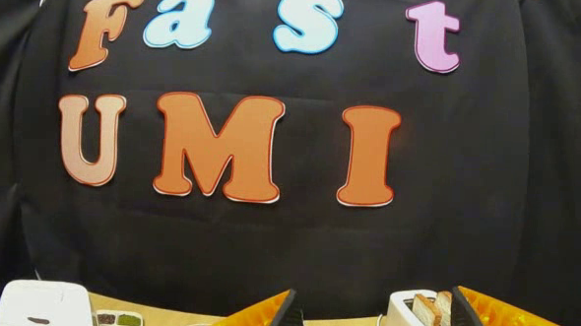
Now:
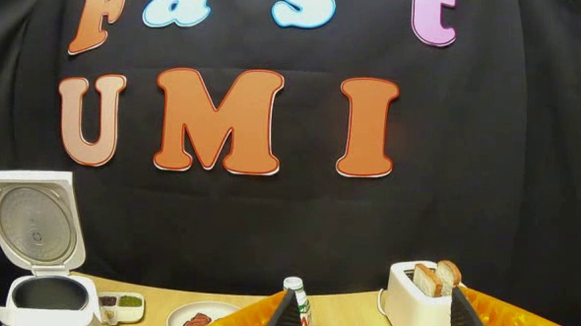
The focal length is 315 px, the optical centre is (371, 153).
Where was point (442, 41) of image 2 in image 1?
[445, 68]
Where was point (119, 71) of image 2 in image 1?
[119, 91]
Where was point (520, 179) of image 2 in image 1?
[521, 206]
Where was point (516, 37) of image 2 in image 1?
[520, 62]
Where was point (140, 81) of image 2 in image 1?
[140, 103]
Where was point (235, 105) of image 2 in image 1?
[236, 132]
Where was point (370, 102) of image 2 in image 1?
[372, 131]
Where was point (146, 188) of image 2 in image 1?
[146, 211]
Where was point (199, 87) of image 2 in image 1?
[199, 112]
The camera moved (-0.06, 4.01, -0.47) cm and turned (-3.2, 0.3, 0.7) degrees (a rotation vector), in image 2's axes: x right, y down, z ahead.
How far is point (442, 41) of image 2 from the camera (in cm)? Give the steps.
Match in image 1: (445, 68)
Lens distortion: too large to triangulate
Estimated depth: about 90.3 cm
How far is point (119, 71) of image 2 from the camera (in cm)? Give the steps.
Match in image 1: (119, 91)
Lens distortion: too large to triangulate
Estimated depth: about 66.1 cm
